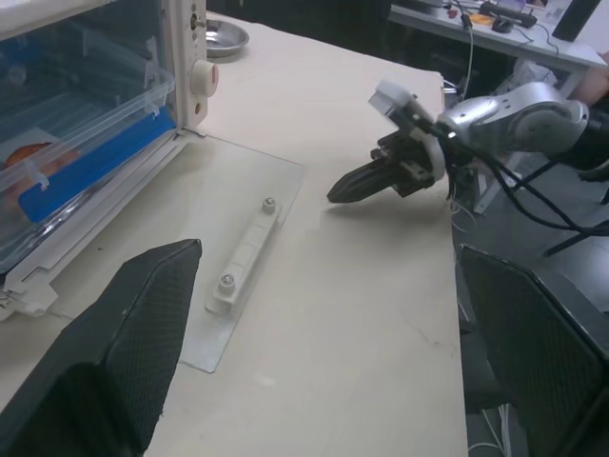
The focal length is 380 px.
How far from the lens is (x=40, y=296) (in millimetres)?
240

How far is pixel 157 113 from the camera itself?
33.5cm

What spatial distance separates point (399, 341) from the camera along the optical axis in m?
0.310

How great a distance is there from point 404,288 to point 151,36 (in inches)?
12.33

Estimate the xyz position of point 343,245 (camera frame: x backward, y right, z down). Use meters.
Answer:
(-0.371, 0.038, 0.015)

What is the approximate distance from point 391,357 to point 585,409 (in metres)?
0.250

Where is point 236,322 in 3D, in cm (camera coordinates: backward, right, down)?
(-29.1, -5.3, 7.2)

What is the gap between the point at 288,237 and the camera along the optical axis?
36.4cm

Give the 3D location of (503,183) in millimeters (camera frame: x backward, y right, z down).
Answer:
(-391, 209, -49)

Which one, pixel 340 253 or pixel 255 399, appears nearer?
pixel 255 399

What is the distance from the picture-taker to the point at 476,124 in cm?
35.8

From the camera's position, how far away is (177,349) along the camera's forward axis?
3.31 inches

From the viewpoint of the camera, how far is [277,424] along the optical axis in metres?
0.249

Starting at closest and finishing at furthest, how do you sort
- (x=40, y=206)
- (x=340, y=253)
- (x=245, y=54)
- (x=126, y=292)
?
(x=126, y=292) < (x=40, y=206) < (x=340, y=253) < (x=245, y=54)

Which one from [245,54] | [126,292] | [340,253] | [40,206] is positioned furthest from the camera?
[245,54]

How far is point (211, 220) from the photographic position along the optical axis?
14.19 inches

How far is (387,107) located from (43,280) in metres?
0.301

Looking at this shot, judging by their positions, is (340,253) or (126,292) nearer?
(126,292)

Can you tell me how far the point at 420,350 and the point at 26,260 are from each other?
28.9 cm

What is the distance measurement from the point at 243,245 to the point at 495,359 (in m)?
0.264

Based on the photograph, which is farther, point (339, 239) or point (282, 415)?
point (339, 239)

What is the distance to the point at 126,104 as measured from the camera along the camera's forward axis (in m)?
0.295

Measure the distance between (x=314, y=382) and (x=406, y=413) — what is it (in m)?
0.071
